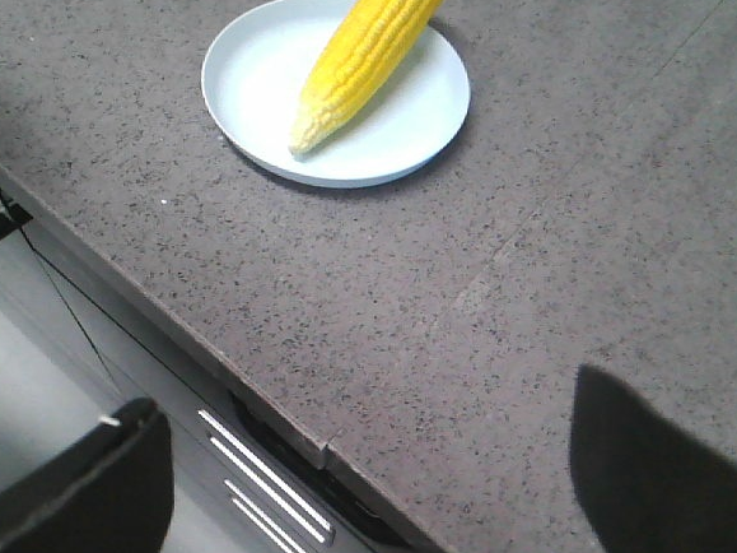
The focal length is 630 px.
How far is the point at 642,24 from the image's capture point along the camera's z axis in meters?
0.53

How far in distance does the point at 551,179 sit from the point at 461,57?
0.13 meters

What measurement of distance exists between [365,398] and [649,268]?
20.1cm

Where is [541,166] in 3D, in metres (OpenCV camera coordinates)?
(0.120, -0.076, 0.435)

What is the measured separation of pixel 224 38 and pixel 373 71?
0.12 metres

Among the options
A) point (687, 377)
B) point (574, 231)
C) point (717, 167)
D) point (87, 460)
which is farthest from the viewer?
point (717, 167)

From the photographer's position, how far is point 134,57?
17.88 inches

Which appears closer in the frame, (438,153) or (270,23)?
(438,153)

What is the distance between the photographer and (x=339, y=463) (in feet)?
1.06

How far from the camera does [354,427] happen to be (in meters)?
0.33

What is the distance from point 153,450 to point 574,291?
321 millimetres

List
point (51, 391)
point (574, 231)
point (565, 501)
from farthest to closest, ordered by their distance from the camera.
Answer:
point (51, 391) > point (574, 231) > point (565, 501)

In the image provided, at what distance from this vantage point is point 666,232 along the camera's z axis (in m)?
0.41

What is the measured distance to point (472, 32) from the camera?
19.98 inches

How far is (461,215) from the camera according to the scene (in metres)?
0.41

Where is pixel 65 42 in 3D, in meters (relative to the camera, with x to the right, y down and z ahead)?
(-0.220, -0.170, 0.455)

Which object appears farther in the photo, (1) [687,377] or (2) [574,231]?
(2) [574,231]

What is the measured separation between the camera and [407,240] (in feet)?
1.28

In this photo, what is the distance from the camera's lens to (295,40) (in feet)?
1.56

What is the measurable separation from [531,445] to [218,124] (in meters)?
0.27

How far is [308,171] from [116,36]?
19.3 centimetres

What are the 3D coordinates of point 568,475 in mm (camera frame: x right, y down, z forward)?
(101, 101, 323)

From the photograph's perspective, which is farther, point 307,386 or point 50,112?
point 50,112
